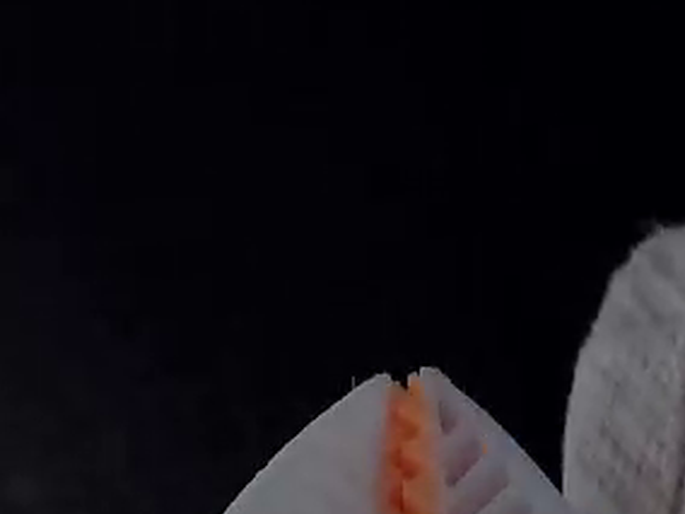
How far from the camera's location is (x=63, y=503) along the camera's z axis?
0.954ft

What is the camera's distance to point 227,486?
256mm

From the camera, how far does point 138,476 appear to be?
0.903 ft

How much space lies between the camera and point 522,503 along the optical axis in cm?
12.5

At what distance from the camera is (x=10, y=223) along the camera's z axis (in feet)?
1.107

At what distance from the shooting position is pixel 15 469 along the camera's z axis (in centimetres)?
30.7

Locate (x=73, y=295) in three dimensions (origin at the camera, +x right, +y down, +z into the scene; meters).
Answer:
(-0.063, 0.009, 0.308)

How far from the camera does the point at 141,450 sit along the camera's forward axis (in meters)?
0.277

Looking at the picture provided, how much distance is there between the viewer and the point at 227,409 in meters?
0.261

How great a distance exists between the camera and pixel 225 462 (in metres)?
0.258
